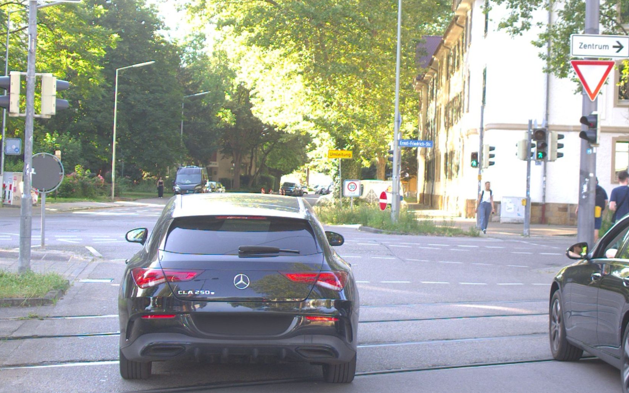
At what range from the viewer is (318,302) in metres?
8.78

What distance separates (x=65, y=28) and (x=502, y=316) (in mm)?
50623

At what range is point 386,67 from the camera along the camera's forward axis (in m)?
58.4

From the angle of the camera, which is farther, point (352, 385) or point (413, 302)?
point (413, 302)

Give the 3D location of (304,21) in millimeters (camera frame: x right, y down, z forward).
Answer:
(-445, -8074, 60451)

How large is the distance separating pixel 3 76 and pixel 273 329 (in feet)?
160

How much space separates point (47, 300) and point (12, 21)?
43.3 meters

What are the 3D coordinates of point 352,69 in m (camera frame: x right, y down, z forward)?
(1.59, -5.26, 54.44)

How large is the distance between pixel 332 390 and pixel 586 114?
43.0m

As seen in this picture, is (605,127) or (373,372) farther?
(605,127)

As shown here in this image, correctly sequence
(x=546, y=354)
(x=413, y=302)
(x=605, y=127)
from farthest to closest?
(x=605, y=127) → (x=413, y=302) → (x=546, y=354)

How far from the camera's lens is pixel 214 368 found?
9194 mm

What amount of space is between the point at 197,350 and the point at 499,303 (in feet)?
30.5

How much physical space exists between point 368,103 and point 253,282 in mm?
50035

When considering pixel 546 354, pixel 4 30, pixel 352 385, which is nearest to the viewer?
pixel 352 385

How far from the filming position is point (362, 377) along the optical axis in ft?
29.8

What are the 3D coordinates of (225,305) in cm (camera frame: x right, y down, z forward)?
(-59, 72, 866)

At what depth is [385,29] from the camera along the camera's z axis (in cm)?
6058

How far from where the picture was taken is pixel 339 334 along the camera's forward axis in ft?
29.2

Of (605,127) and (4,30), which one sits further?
(4,30)

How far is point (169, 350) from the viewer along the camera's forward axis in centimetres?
879

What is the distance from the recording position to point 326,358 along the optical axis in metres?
8.90

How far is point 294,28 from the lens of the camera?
56072mm
